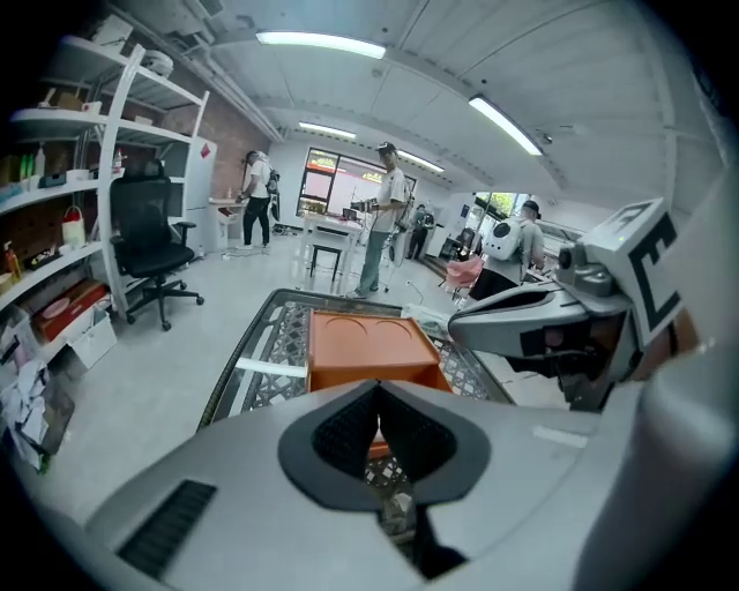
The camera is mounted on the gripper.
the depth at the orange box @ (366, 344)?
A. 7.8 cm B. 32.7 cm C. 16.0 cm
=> B.
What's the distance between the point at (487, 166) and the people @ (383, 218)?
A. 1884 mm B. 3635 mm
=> B.
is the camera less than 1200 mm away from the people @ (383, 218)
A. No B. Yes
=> A.
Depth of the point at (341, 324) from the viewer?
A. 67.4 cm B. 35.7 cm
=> B.
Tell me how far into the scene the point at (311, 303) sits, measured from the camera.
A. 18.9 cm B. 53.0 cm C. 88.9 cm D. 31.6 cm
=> B.
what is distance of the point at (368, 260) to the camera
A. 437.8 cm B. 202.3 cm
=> B.
